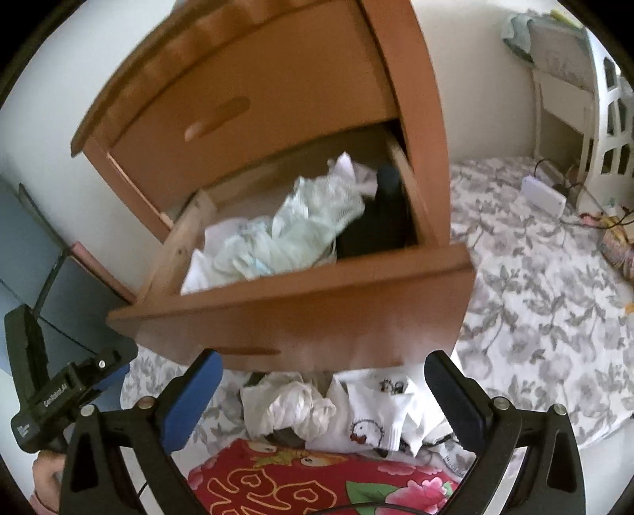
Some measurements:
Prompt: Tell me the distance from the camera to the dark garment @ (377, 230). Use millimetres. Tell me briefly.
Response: Approximately 210 millimetres.

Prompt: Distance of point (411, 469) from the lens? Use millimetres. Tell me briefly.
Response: About 170 millimetres.

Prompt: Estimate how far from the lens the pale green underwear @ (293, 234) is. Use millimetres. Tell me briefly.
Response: Looks like 230 millimetres.

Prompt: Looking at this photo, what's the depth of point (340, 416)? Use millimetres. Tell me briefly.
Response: 266 millimetres, roughly.

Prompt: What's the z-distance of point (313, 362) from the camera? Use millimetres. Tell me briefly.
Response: About 216 millimetres.

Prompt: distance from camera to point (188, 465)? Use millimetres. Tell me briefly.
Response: 327 millimetres, roughly.

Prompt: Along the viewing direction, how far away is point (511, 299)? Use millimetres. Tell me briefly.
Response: Roughly 299 millimetres from the viewpoint.

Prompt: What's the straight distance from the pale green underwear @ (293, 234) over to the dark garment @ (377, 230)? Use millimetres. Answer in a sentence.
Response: It's about 78 millimetres.

